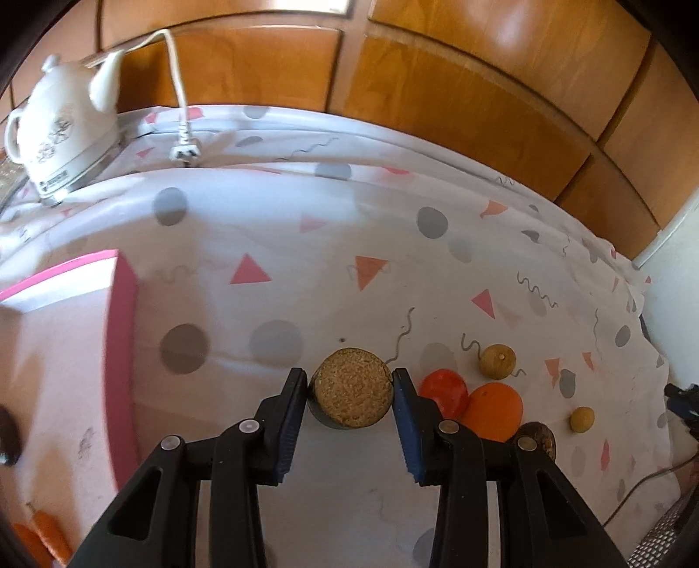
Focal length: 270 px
In terms of distance to the camera, which is greater: the spot at 319,344 or the spot at 275,438? Answer: spot at 319,344
What's the camera depth reading for the spot at 249,481? In meters, please. Digits only. Answer: 0.052
I'd like the distance from the camera to the spot at 306,225. In meters, please. Digits only. Answer: 0.200
What's nearer the camera in this picture, the spot at 224,299 or the spot at 561,389? Answer: spot at 224,299
Please give distance of the spot at 306,225 from the spot at 224,299. In meters, please. Digits only. Answer: 0.086
How far is the spot at 275,438 away from the spot at 194,196? In meters, please. Digits only. Answer: 0.186
How far back from the lens is the spot at 194,196? In meters, please. Digits only. Answer: 0.171
